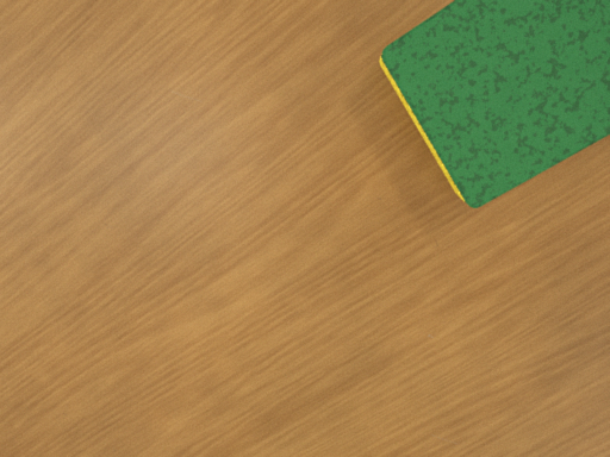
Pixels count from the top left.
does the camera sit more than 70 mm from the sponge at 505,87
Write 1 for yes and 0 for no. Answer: 1
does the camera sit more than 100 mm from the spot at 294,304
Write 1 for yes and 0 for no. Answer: 1
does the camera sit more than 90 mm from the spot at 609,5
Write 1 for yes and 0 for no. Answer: 1
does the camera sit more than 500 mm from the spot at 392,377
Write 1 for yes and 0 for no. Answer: 0
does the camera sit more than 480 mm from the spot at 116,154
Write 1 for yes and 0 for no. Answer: 0
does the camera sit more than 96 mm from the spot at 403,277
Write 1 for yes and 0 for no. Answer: 1
